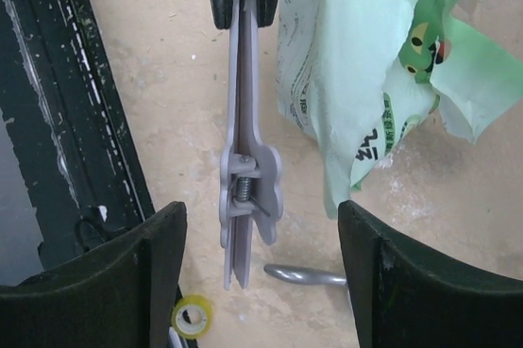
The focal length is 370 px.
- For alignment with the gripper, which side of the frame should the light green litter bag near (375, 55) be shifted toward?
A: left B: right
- A: left
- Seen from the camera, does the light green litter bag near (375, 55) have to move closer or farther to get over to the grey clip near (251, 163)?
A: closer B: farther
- A: closer
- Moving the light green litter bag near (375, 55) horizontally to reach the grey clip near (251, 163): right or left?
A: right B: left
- B: left
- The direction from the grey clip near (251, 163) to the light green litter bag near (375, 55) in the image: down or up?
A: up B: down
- A: up
